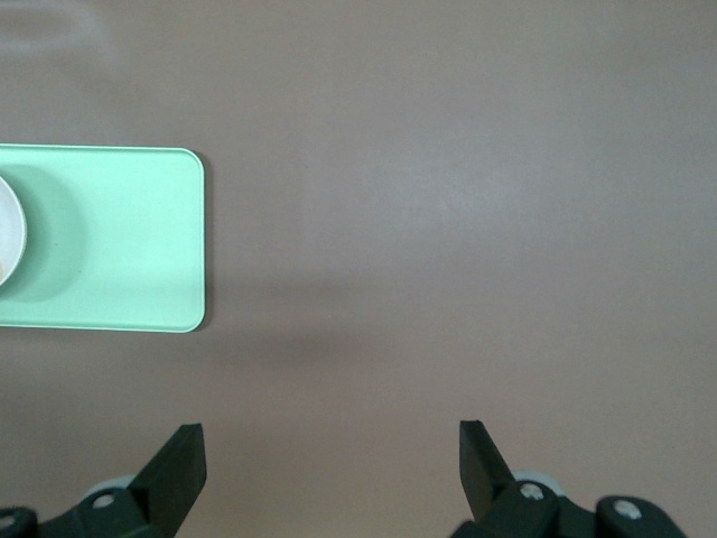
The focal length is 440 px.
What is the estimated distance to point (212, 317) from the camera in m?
0.640

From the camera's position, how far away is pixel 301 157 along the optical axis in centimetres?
61.1

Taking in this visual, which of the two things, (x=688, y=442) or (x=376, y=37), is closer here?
(x=376, y=37)

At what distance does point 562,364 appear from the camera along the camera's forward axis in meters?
0.630

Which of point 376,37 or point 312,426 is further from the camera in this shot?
point 312,426

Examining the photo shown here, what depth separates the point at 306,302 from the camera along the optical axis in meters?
0.633

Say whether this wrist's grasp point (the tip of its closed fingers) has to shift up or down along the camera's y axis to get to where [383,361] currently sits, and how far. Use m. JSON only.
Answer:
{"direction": "down", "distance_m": 0.074}

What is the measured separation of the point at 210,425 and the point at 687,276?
2.401 ft

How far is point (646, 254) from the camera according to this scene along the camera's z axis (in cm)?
60.9

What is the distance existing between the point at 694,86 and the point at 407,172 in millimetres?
403

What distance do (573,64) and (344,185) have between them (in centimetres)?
35.2

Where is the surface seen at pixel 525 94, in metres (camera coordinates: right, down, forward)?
(0.226, -0.242, 0.592)

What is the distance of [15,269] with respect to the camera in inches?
25.06

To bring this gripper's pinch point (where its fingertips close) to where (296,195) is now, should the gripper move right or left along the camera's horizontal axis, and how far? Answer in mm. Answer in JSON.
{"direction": "left", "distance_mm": 82}

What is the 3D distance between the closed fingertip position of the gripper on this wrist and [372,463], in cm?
54.5

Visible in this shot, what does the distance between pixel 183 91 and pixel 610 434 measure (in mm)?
795

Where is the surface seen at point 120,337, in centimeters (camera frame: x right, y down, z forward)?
(-36.3, 10.1, 64.8)

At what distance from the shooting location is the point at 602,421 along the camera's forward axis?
637mm

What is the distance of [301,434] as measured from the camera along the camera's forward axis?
655mm

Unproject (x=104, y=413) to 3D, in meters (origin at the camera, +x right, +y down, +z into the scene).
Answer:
(-0.395, 0.219, 0.662)

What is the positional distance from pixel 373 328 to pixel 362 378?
0.077 metres

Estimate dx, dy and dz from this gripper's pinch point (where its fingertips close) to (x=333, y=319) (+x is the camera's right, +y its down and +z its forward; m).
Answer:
(-0.030, 0.012, 0.471)

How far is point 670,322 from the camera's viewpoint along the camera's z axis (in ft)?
2.026

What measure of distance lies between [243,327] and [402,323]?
234 mm
